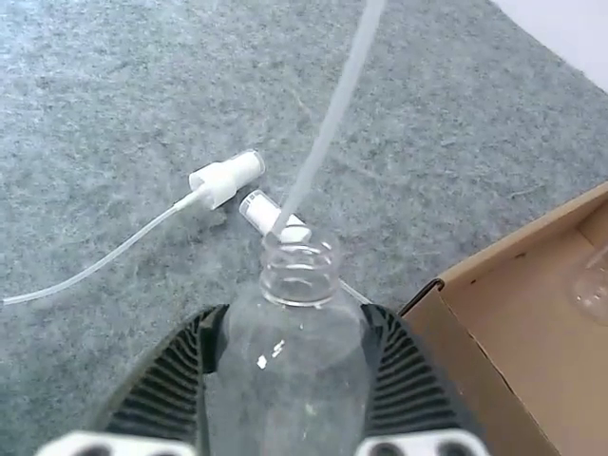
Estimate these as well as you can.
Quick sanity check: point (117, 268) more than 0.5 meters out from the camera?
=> no
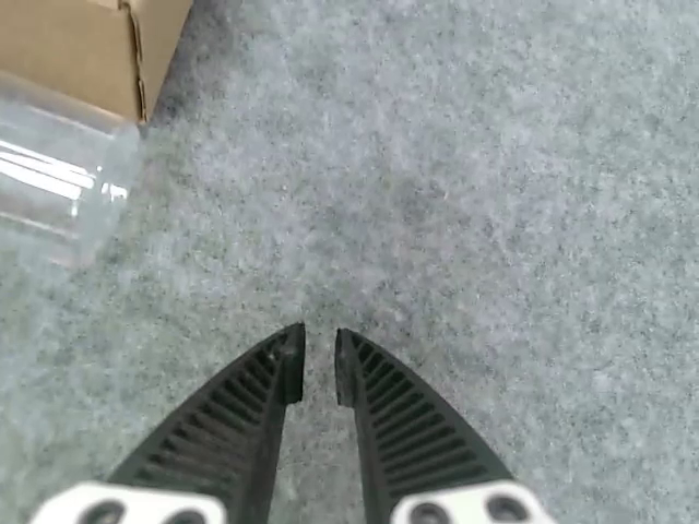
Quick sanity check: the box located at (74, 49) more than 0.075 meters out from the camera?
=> yes
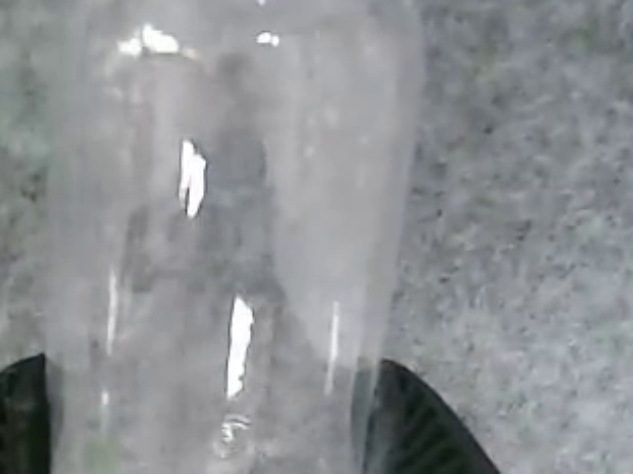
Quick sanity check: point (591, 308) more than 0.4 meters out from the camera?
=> no
